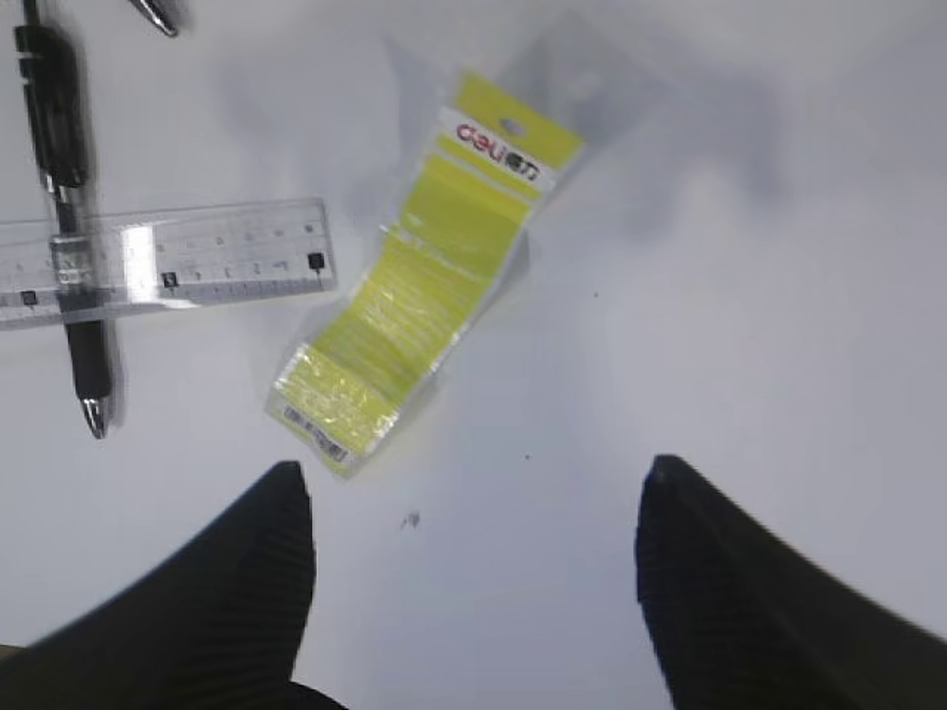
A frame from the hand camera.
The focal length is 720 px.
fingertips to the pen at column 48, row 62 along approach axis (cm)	14.8
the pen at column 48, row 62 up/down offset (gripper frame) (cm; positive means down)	-5.4
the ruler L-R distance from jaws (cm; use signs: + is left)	6.6
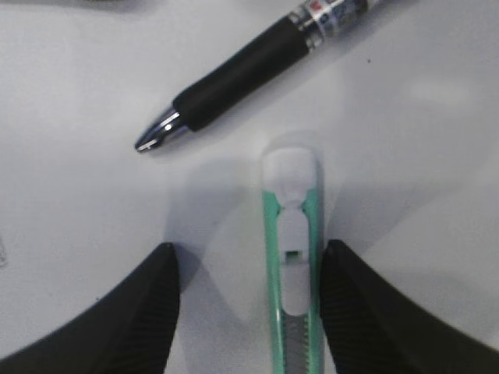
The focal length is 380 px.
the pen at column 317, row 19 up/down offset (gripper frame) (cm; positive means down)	-6.8
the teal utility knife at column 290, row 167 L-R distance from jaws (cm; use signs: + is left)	-1.2
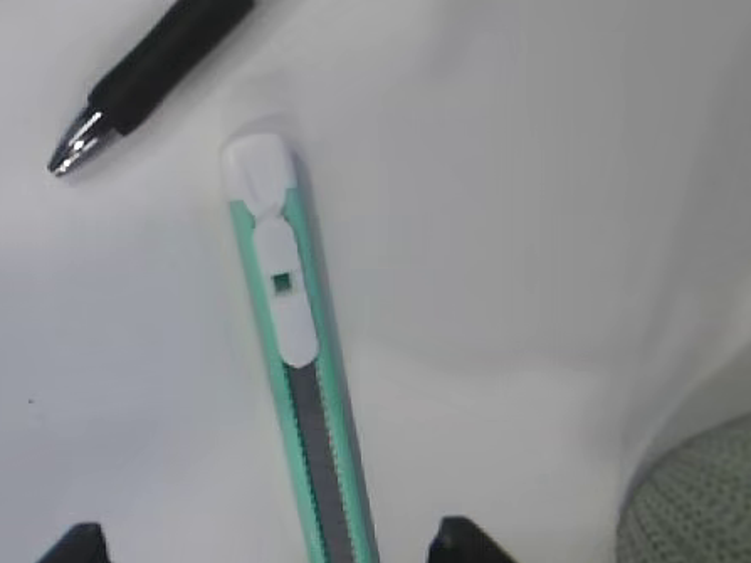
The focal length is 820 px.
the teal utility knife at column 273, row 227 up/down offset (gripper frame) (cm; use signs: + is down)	-2.8
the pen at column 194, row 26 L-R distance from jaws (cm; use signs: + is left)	1.3
